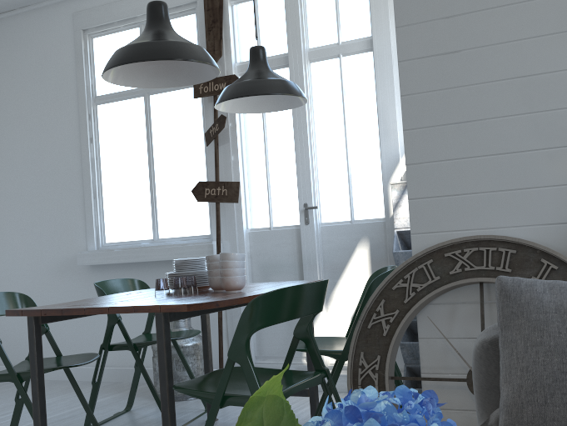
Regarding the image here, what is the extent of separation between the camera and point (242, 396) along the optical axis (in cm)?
291

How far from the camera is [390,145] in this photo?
5.63 m

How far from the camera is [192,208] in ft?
21.3

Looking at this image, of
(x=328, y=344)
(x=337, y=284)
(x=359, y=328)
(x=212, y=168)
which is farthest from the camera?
(x=212, y=168)

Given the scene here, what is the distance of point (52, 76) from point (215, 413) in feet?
16.8

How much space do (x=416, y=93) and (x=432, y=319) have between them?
3.14 feet

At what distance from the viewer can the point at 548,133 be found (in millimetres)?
2918

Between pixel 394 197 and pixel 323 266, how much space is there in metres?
1.18

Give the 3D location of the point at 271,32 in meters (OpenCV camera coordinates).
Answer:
(-0.10, -1.50, 6.18)

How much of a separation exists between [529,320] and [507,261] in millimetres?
560

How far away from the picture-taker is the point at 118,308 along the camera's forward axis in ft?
10.8

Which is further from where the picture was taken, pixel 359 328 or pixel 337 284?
pixel 337 284

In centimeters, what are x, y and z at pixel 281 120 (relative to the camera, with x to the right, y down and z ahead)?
(-1, -77, 613)

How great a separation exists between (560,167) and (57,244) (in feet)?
17.6

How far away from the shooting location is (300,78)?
5968mm

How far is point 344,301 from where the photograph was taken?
19.2ft

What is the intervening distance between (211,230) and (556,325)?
4.32 meters

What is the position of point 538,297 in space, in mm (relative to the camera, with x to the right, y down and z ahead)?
(825, 273, 2401)

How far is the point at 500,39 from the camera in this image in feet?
9.85

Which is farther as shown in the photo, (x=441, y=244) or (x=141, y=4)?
(x=141, y=4)

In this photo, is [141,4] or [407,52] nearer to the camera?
[407,52]

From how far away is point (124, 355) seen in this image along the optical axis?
6.75 m

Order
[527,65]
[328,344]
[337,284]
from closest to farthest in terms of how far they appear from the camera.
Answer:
[527,65], [328,344], [337,284]
